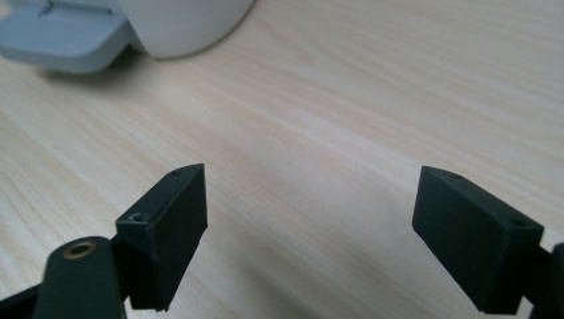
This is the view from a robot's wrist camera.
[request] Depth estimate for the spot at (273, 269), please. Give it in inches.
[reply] 4.7 inches.
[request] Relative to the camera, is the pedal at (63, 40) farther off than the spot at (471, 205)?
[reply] Yes.
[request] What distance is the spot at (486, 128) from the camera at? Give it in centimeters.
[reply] 15.1 centimeters.
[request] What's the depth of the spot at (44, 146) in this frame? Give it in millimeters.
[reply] 152 millimeters.
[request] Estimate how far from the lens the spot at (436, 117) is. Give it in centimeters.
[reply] 15.5 centimeters.
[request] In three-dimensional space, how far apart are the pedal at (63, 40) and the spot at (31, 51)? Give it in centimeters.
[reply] 1.5 centimeters.
